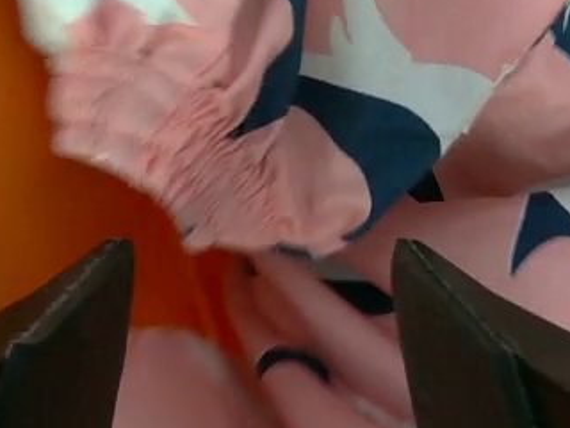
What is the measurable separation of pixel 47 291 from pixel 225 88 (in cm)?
6.7

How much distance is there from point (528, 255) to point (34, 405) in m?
0.138

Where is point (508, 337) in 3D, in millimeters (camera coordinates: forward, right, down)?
(93, 29, 16)

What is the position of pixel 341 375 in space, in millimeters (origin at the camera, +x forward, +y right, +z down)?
(214, 17, 48)

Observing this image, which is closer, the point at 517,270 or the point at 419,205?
the point at 517,270

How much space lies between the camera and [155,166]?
155 mm

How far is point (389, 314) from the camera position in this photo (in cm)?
22.6

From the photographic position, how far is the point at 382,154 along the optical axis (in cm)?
17.4

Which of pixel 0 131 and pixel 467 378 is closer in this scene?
pixel 467 378

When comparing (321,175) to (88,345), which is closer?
(88,345)

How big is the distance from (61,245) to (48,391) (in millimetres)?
96

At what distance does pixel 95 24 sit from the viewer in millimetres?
164

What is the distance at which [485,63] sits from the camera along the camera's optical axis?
16.5 cm

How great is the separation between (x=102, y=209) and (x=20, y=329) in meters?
0.116

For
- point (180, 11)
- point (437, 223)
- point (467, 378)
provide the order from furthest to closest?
1. point (437, 223)
2. point (180, 11)
3. point (467, 378)

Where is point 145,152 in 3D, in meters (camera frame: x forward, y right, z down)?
(0.156, -0.031, -0.014)

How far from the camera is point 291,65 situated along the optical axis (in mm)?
164

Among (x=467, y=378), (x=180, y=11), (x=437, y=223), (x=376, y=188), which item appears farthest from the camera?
(x=437, y=223)

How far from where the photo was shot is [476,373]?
97 millimetres

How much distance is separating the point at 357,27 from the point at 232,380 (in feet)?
0.350

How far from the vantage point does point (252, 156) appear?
0.165m

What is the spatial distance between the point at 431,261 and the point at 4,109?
0.116 metres

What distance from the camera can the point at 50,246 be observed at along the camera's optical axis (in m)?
0.183
